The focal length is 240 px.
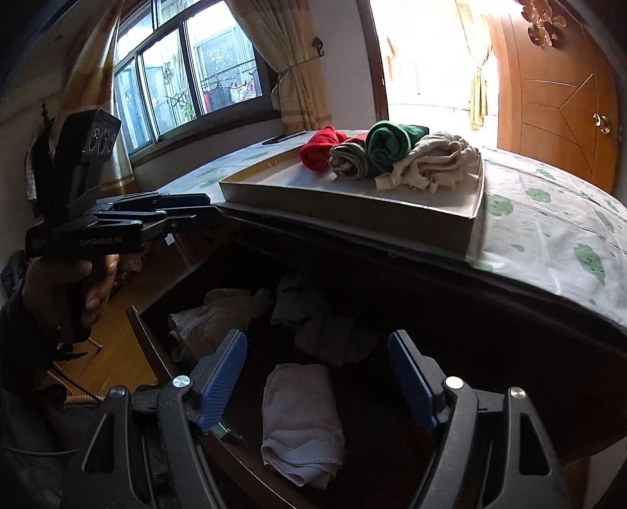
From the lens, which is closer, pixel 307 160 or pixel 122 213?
pixel 122 213

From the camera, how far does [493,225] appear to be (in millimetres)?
175

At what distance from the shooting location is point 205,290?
0.360 m

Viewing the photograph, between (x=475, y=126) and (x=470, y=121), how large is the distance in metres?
0.082

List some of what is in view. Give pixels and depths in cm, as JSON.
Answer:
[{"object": "open drawer", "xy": [165, 313], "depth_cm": 31.5}]

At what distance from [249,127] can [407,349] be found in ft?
4.679

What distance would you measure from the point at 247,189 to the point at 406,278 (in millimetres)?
218

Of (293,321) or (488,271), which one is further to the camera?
(293,321)

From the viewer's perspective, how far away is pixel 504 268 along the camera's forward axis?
13.6 centimetres

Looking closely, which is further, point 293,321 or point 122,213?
point 293,321

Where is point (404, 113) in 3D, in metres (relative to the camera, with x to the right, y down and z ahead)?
(0.948, -1.730, 2.087)

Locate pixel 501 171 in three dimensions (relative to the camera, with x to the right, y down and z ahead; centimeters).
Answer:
(29.4, -16.0, 27.5)

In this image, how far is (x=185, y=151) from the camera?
1.298 metres

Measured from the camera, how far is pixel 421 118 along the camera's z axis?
208.0 centimetres

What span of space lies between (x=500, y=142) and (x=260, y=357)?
162.1 centimetres

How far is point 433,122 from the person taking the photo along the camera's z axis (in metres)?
2.075

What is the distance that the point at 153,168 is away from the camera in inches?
55.67

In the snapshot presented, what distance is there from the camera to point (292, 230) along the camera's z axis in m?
0.239
